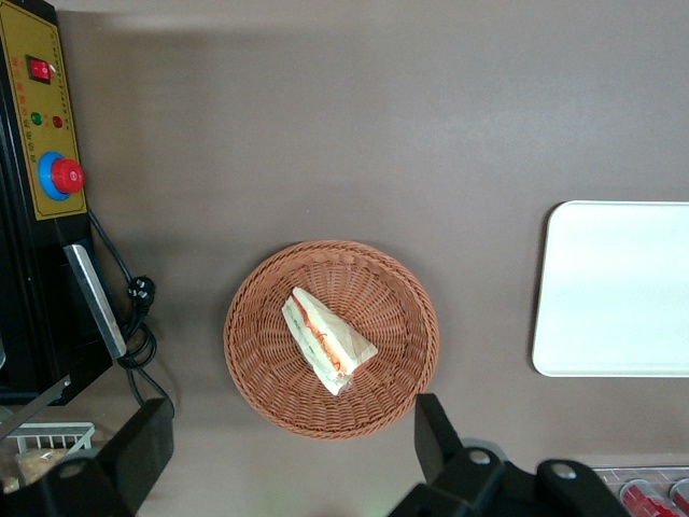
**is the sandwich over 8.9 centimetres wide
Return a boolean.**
false

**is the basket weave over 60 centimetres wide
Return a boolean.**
false

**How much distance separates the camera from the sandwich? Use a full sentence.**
In camera coordinates, the sandwich has a depth of 51 centimetres.

